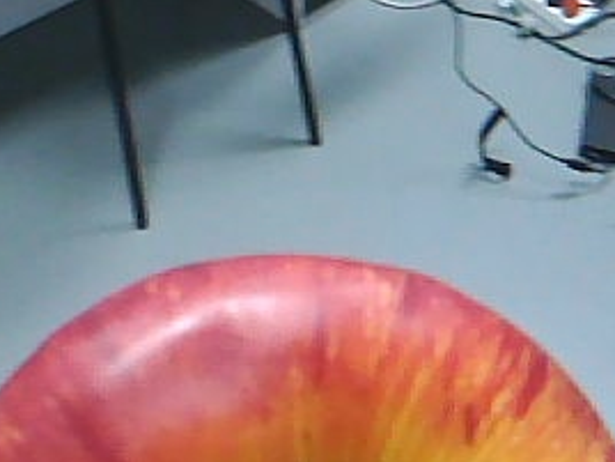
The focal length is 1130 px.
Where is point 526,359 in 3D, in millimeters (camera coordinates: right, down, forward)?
(21, 13, 111)

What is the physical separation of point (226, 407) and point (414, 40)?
80.91 inches

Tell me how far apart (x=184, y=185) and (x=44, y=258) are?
0.869ft

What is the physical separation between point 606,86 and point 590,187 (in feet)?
0.841

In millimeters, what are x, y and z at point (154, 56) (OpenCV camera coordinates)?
(-269, -306, 2008)

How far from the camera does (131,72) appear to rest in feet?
6.471

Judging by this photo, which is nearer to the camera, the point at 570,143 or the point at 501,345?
the point at 501,345

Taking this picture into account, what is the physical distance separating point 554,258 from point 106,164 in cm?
72.2

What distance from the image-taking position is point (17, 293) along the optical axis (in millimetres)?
1615

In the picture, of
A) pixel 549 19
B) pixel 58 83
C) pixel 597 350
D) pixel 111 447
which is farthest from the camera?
pixel 549 19

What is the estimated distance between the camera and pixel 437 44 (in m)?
2.108

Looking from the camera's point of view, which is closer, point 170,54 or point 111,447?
point 111,447

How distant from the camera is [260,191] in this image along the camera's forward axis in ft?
5.940

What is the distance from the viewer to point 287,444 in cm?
10.1

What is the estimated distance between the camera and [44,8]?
2040mm

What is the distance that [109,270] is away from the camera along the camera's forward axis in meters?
1.665

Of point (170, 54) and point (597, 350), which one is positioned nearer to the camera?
point (597, 350)

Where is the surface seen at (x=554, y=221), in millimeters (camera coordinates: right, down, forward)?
(396, -14, 1828)

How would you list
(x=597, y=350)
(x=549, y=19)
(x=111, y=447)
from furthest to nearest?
(x=549, y=19), (x=597, y=350), (x=111, y=447)

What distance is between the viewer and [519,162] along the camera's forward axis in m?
1.916

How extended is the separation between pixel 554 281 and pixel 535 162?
0.263m

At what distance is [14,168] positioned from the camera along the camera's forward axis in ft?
5.844
